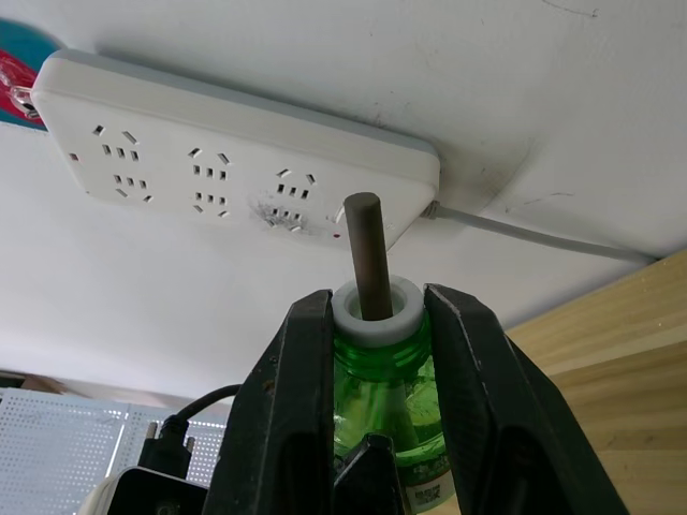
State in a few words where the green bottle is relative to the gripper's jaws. Between the gripper's jaws
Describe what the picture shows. A black gripper holds a green bottle with a dark stick poking out of its grey-white collar, near a white power strip on a white surface.
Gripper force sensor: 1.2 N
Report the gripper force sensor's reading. The gripper force sensor reads 1.2 N.
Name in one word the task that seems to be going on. Grasping
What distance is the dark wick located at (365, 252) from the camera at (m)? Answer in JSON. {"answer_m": 0.087}
